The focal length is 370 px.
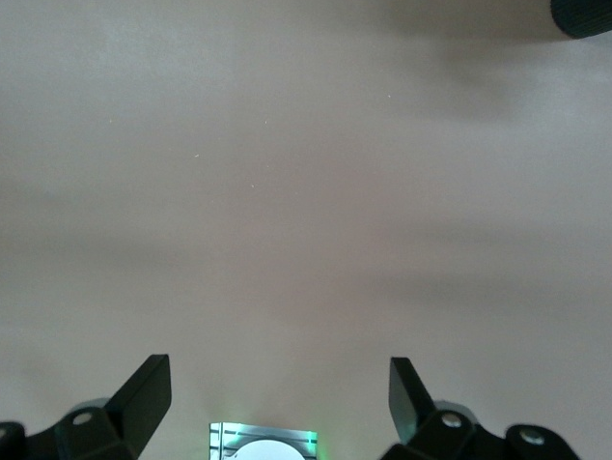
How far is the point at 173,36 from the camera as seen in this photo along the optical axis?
0.497 meters

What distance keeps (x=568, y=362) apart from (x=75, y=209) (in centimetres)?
82.3

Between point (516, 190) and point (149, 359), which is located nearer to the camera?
point (149, 359)

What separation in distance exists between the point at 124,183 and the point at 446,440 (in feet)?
1.858

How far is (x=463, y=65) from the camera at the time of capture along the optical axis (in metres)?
0.491

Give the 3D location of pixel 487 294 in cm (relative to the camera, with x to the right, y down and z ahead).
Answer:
(28.4, 10.0, 57.8)

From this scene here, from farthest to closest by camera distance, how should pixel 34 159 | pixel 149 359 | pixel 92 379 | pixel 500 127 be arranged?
1. pixel 92 379
2. pixel 34 159
3. pixel 500 127
4. pixel 149 359

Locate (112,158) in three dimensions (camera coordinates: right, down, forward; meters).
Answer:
(-0.284, -0.104, 0.546)

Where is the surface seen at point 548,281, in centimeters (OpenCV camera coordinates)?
(37.4, 8.0, 56.8)

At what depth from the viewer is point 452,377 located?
0.621 metres

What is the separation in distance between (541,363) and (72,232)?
78.3 cm

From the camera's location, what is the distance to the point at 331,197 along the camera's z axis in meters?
0.548

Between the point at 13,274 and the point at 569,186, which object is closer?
the point at 569,186

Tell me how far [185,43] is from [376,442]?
715mm

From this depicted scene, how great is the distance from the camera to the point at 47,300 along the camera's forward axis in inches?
24.23

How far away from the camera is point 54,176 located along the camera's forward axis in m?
0.557

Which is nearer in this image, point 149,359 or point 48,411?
point 149,359

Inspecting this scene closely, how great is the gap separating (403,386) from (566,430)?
0.729 meters

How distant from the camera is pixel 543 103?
49.9cm

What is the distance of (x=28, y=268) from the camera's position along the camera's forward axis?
60.1cm

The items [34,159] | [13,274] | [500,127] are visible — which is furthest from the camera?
[13,274]

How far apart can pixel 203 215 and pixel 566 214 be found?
0.536 metres

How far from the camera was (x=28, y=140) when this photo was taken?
1.786 feet
